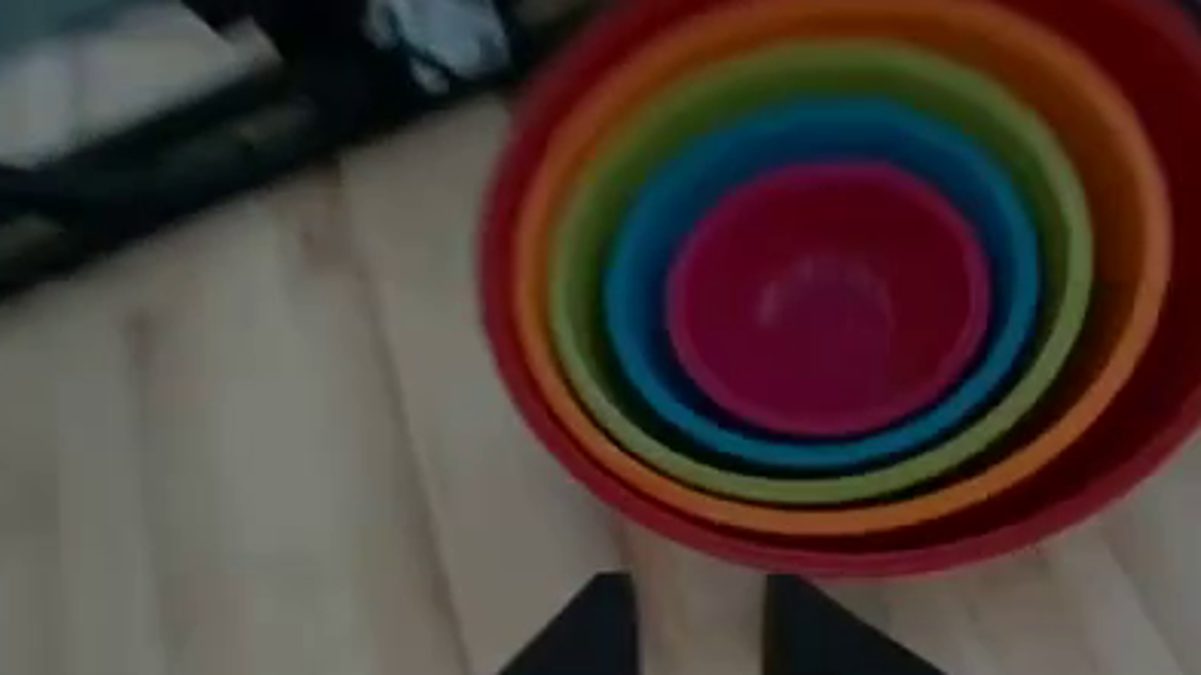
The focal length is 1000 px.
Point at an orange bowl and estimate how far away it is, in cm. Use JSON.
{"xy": [933, 16], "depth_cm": 35.5}
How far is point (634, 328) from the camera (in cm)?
35.6
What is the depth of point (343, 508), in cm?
43.5
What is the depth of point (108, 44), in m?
0.557
